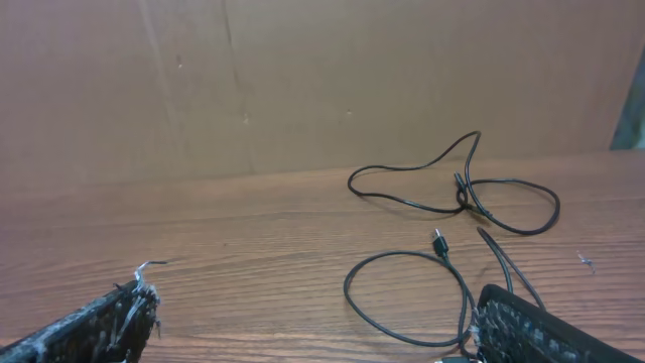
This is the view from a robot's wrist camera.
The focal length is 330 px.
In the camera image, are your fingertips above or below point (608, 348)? In the camera image, the fingertips are above point (608, 348).
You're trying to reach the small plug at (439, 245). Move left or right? Hmm, right.
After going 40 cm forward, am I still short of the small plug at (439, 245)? Nope
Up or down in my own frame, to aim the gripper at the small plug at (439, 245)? Go down.
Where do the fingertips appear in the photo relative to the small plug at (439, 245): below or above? The fingertips appear below the small plug at (439, 245) in the photo.
